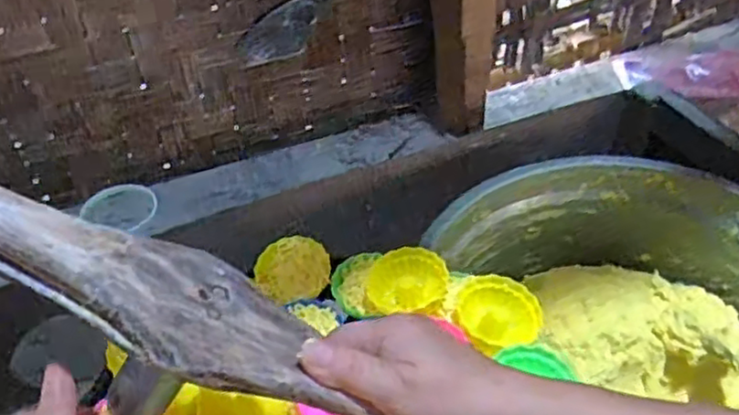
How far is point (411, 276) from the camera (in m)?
0.511
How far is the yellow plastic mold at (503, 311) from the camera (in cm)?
48.9
